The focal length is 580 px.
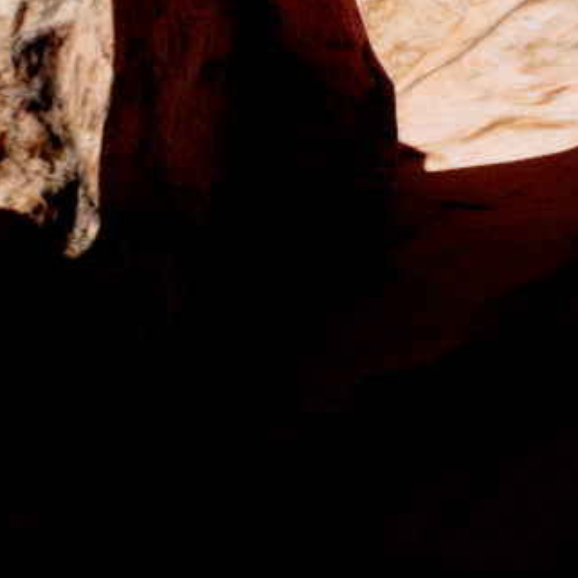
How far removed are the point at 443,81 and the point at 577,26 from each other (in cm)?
248

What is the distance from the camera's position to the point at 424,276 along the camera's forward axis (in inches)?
195

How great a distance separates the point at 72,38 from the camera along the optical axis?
271 inches

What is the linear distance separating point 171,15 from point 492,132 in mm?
4250

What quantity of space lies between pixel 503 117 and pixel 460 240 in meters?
3.07

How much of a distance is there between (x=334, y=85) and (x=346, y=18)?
0.67 m

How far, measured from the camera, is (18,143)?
21.1ft

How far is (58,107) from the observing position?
6.74 m

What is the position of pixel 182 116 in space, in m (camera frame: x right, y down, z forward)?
(-0.87, -1.44, 4.66)

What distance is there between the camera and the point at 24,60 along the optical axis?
6656 mm

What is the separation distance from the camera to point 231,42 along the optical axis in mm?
3931

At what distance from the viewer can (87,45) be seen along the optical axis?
20.3ft

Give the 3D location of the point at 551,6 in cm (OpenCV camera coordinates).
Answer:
(468, -507, 987)

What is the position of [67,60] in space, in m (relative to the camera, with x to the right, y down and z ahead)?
(-2.61, -2.73, 6.69)

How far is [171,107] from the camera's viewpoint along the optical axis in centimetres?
489

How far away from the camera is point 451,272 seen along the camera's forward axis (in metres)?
4.86
